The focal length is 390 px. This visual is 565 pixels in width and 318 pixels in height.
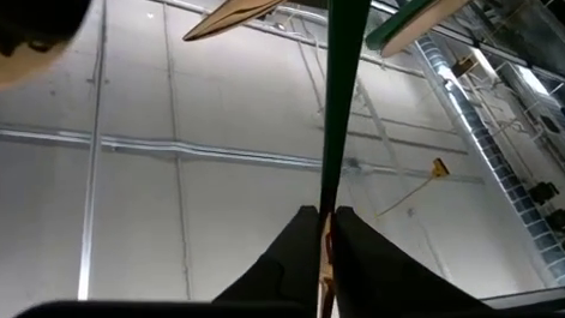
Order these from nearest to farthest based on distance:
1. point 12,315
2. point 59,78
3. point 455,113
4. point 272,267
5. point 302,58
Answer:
1. point 272,267
2. point 12,315
3. point 59,78
4. point 302,58
5. point 455,113

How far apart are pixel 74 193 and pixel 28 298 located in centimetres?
53.1

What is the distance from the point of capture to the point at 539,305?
2.32 m

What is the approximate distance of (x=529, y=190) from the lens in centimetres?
364.3

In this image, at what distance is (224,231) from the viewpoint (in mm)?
2161

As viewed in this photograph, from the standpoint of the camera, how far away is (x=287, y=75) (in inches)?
126.99

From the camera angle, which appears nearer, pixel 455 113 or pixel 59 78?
pixel 59 78

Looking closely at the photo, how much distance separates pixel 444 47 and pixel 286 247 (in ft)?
17.07

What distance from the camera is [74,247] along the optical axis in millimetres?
1812

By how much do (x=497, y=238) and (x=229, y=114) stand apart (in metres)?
2.47

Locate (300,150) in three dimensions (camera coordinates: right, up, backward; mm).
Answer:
(129, 60, -2767)

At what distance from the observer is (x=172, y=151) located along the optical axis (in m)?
2.34

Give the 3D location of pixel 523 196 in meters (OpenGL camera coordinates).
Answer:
(2.257, -0.348, -3.577)

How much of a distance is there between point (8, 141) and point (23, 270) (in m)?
0.73

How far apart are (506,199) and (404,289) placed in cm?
404.0

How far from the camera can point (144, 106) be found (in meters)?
2.50

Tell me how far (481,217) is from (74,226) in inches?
122.94

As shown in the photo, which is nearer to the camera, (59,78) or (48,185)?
(48,185)

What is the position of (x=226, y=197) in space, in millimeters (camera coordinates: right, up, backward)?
(-332, -226, -2296)

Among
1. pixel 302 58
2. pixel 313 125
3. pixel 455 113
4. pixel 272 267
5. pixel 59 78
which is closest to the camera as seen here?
pixel 272 267

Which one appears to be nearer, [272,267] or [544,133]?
[272,267]

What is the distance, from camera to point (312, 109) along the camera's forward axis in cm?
307.3

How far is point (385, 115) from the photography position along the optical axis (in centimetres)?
368.7
